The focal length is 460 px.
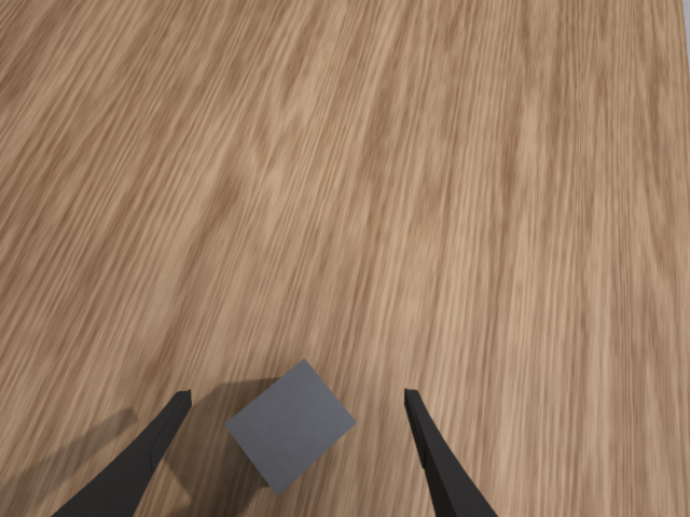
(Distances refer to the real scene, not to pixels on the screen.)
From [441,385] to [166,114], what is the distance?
0.521 feet

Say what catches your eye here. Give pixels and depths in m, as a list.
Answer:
- block [290, 425]: 0.124 m

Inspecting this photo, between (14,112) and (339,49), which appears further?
(339,49)

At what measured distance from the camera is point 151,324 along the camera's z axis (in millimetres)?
164

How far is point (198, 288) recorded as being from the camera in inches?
6.72

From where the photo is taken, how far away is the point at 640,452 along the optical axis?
169 mm

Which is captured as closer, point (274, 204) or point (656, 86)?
point (274, 204)

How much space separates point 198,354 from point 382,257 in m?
0.078

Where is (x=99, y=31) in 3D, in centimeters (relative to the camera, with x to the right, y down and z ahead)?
(-11.2, -10.4, 20.9)

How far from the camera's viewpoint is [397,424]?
6.36 inches

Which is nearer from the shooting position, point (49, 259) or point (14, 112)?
point (49, 259)

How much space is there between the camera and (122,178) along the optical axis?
7.22 inches

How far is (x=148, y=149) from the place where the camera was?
190mm

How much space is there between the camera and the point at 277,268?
0.582 feet

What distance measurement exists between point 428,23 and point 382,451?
0.207 meters

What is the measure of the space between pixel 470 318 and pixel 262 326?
80 mm

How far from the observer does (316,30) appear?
22.6cm

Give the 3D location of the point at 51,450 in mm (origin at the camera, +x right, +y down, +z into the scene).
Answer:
(-93, 61, 145)
